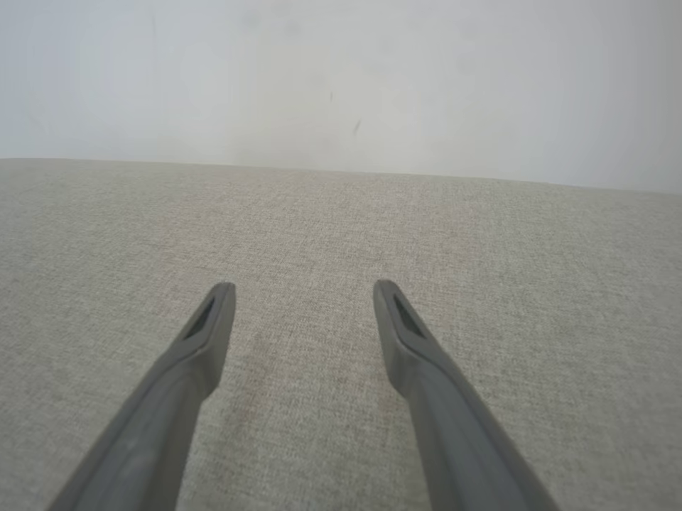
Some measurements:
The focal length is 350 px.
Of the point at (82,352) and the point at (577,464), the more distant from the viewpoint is the point at (82,352).
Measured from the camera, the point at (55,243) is 19.6 centimeters away.
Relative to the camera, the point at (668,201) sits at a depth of 26.1 centimeters.
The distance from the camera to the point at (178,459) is 6.3 centimeters.
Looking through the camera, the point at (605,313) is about 14.9 centimeters away.
